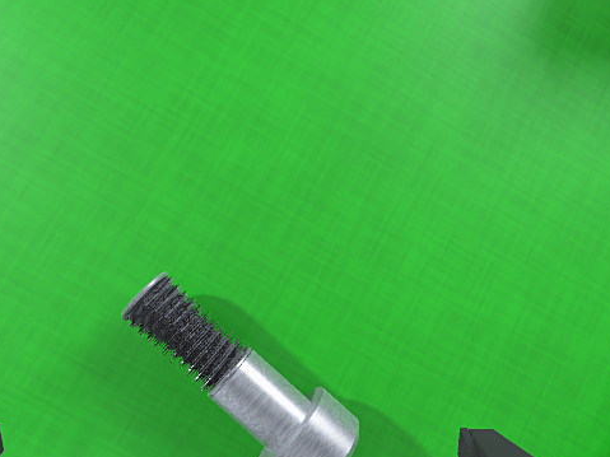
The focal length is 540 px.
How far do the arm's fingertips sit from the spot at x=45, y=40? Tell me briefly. 15.1 cm away.
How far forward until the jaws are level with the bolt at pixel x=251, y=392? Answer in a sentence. The bolt at pixel x=251, y=392 is 3.9 cm ahead.
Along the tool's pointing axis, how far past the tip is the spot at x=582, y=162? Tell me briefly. Roughly 10.4 cm.
